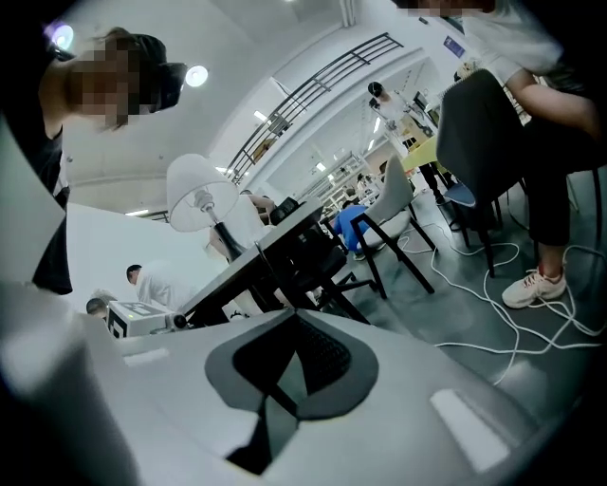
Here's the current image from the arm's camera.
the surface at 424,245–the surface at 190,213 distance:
1.58 m
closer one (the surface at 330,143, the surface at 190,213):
The surface at 190,213
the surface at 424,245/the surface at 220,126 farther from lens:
The surface at 220,126
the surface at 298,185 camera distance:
4.65 m
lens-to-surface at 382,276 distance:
1.16 m
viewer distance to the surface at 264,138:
3.37 m
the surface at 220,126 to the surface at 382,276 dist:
5.65 m
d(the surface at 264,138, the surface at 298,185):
1.83 m
